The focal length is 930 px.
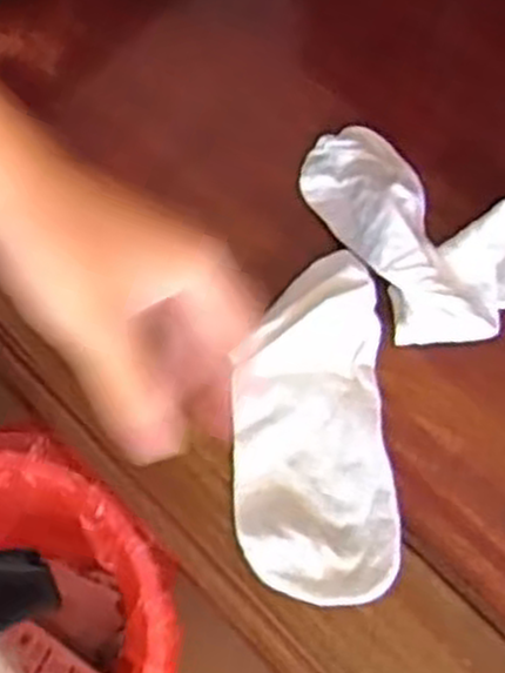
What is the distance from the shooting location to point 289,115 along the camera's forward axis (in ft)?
1.79

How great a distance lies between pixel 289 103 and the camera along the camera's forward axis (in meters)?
0.55

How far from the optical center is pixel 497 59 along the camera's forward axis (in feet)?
1.79

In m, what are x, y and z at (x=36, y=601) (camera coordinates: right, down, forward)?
(-0.088, 0.108, 0.385)

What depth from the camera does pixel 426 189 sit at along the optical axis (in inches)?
20.38

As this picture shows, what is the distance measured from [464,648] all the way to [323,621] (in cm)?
6.7

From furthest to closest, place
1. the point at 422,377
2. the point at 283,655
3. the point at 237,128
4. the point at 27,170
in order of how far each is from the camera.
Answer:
1. the point at 237,128
2. the point at 422,377
3. the point at 283,655
4. the point at 27,170

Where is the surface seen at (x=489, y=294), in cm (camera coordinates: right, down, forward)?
(12.4, -2.2, 48.8)

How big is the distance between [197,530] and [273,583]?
0.05m

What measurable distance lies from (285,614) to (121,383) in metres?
0.18

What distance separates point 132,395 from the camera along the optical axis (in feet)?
1.08

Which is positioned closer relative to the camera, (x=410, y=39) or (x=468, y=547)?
(x=468, y=547)

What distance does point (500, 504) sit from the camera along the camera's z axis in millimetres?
467

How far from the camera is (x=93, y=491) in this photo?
1.969 ft

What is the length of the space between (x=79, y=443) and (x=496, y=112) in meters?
0.30

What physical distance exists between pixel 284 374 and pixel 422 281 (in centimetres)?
8.5

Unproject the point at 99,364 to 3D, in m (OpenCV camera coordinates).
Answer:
(-0.053, 0.010, 0.325)

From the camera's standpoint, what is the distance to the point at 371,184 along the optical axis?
1.651ft

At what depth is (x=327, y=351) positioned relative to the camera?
0.48 metres

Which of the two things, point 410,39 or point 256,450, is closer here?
point 256,450

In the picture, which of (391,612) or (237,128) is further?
(237,128)

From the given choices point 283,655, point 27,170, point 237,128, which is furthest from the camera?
point 237,128

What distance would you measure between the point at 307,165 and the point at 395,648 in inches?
10.24
